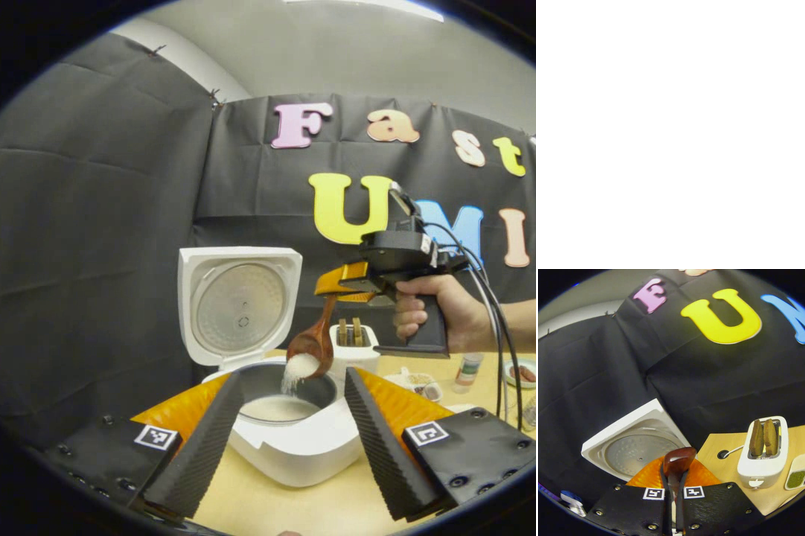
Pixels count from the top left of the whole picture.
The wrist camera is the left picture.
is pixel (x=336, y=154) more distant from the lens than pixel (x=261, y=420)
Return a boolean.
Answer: true
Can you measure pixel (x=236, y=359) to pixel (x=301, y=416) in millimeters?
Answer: 215 millimetres
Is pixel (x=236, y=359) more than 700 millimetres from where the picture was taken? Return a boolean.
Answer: false
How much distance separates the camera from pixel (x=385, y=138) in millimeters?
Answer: 846 millimetres
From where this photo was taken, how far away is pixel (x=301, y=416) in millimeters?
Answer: 437 millimetres
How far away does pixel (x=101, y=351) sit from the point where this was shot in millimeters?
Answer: 608 millimetres
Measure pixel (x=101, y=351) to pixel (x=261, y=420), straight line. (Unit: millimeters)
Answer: 626 millimetres
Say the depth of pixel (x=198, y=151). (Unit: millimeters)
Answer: 980 millimetres
